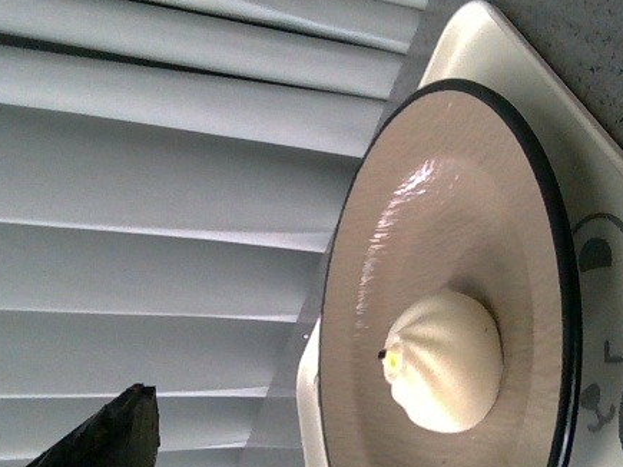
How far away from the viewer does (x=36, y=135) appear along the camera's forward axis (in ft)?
1.490

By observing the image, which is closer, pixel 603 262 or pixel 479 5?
pixel 603 262

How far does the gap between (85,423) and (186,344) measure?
0.614 metres

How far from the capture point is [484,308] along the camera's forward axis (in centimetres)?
24.9

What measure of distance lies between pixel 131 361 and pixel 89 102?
351mm

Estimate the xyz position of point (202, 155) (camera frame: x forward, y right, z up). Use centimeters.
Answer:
(49.5, -9.2, 6.6)

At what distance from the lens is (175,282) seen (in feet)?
1.885

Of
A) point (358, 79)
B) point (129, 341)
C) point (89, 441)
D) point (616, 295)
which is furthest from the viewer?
point (129, 341)

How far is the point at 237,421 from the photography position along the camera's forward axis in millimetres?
791

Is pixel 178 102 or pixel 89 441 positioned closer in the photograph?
pixel 89 441

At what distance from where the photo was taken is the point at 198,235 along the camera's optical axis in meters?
0.519

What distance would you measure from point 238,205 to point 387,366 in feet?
0.964

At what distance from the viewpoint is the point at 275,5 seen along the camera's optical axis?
1.293 feet

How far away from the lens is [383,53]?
1.419ft

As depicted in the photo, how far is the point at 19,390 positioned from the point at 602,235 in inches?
24.64

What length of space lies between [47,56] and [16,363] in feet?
1.226

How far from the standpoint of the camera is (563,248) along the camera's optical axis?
0.179 metres

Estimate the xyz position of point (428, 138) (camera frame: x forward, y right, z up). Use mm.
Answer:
(292, 60, 48)

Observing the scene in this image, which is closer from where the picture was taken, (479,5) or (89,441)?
(89,441)

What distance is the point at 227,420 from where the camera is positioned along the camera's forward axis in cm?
78.4

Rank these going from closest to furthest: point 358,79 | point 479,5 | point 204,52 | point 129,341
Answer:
1. point 479,5
2. point 204,52
3. point 358,79
4. point 129,341

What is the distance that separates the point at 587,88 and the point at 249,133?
0.264 meters

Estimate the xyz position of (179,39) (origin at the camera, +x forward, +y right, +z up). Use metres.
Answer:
(0.400, -0.089, 0.132)
